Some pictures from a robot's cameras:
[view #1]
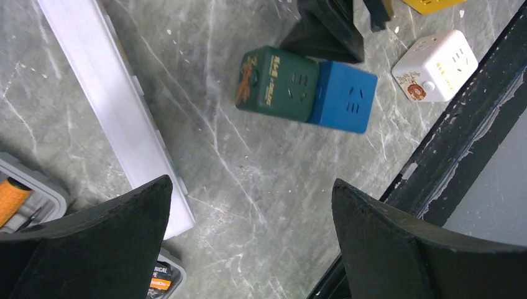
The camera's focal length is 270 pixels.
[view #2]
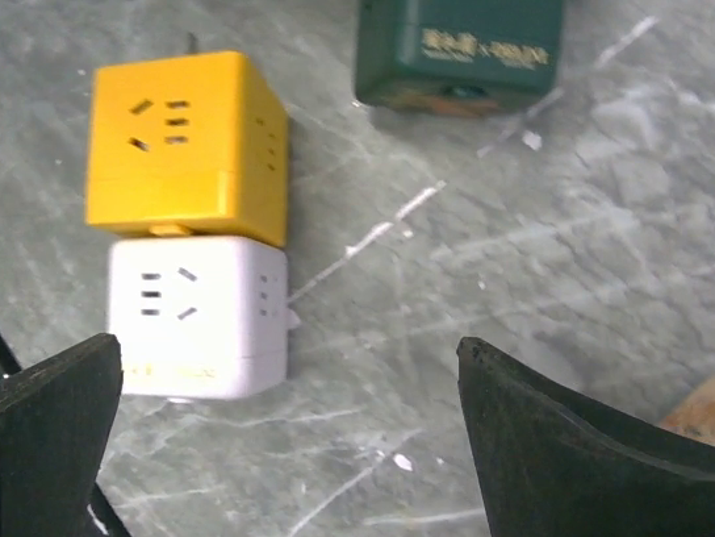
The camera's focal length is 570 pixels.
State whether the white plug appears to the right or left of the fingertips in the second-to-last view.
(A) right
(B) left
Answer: (A) right
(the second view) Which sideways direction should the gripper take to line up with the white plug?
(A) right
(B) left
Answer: (B) left
